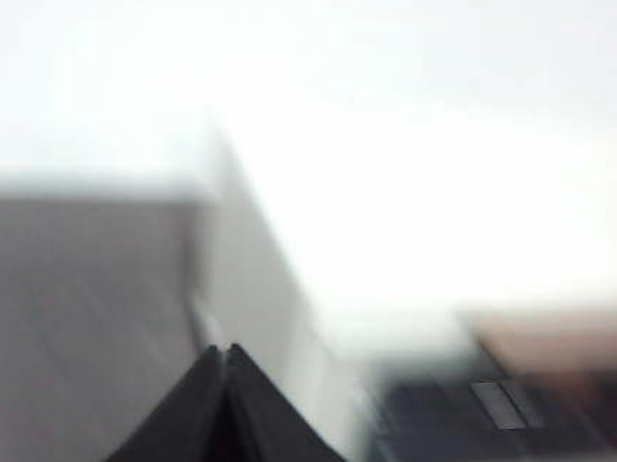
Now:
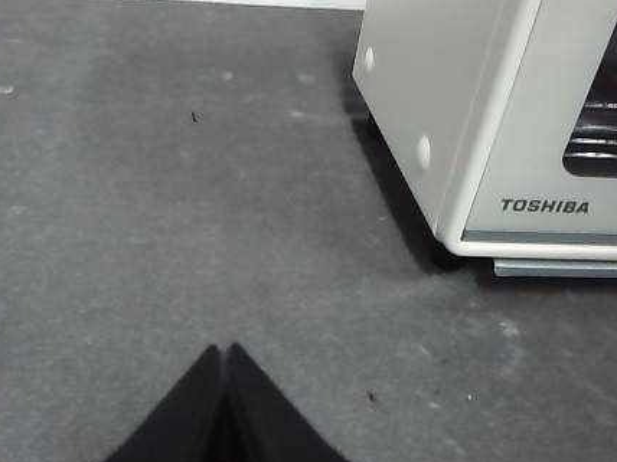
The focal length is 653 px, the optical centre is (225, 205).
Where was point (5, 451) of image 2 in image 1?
out of view
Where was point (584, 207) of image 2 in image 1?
hidden
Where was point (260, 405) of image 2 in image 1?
on the gripper
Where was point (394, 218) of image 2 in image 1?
hidden
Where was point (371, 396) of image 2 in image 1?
out of view
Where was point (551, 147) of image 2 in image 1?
hidden
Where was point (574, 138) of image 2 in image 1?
hidden
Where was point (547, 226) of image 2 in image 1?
out of view
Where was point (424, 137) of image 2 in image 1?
hidden
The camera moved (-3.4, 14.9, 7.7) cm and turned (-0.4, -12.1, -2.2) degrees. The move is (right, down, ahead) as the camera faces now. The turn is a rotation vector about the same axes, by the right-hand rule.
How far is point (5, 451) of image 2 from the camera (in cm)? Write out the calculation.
In image 1: out of view, so can't triangulate
Estimated depth ≈ 23.7 cm
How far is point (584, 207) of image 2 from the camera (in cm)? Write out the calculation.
In image 1: hidden, so can't triangulate
Estimated depth ≈ 29.6 cm
